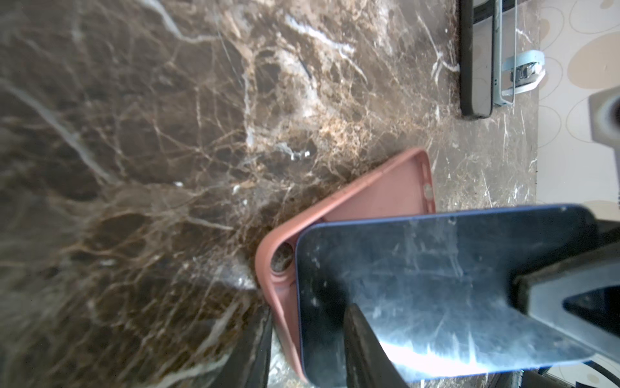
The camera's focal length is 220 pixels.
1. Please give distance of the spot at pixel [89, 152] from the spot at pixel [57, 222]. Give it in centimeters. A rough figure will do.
Somewhere around 2 centimeters.
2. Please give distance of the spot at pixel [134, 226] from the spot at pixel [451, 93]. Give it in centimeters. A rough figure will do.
Somewhere around 27 centimeters.
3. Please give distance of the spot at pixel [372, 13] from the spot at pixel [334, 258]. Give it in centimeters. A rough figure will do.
Somewhere around 14 centimeters.
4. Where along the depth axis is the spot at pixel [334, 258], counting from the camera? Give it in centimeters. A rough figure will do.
That's 10 centimeters.
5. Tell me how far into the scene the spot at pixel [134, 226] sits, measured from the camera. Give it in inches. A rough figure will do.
It's 3 inches away.
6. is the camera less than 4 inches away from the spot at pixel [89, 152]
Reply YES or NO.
YES
